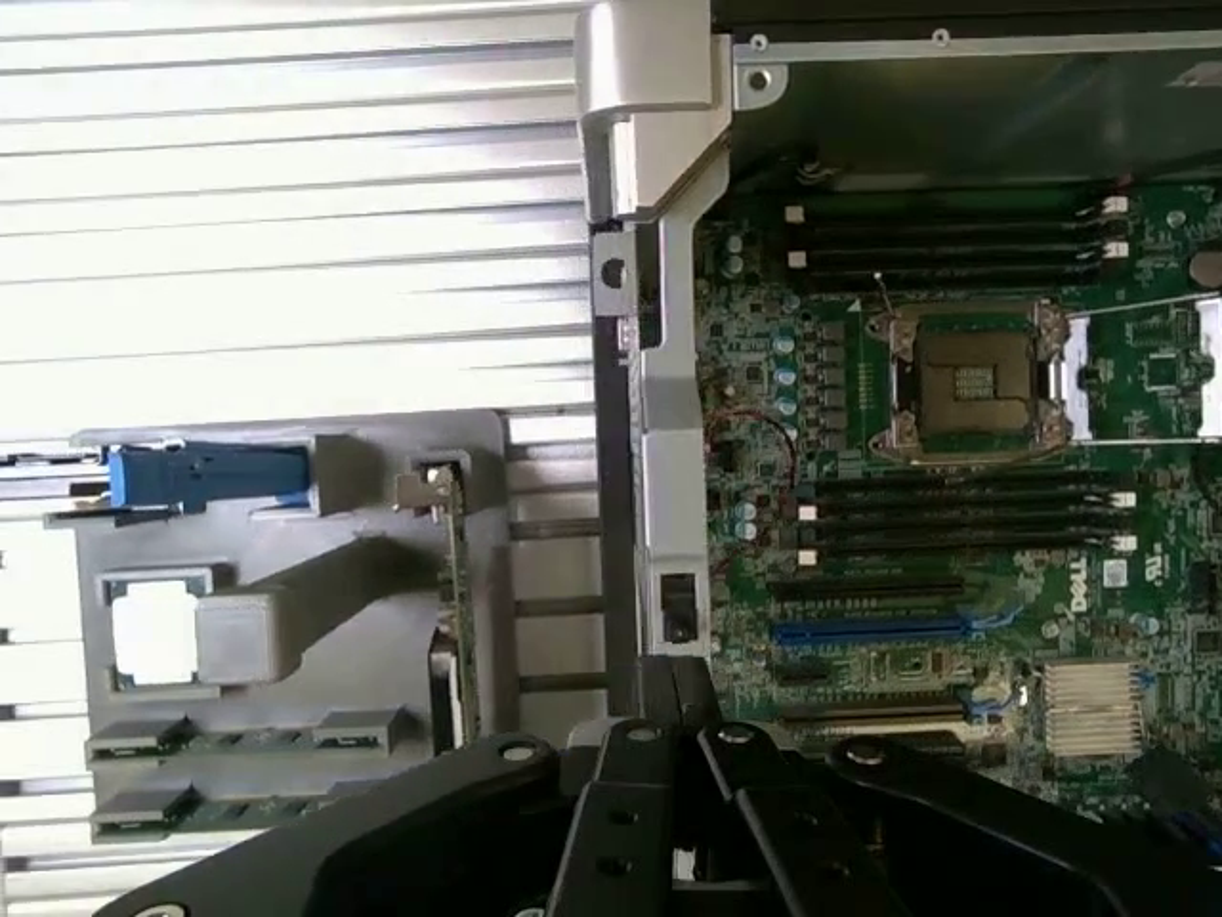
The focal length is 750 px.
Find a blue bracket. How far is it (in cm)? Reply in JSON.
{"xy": [188, 476], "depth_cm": 23.6}
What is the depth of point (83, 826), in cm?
37.8
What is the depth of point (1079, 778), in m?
0.367
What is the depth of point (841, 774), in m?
0.101
